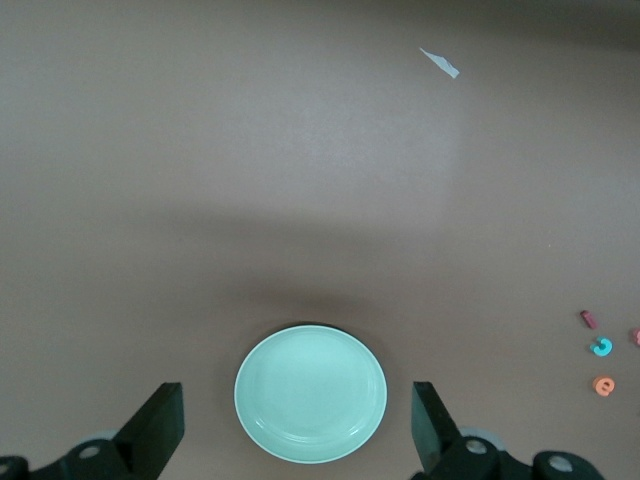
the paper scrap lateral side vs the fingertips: Right
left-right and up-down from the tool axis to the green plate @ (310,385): Left: 1 centimetre and down: 16 centimetres
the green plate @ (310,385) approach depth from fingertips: 34 centimetres
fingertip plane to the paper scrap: 32 centimetres
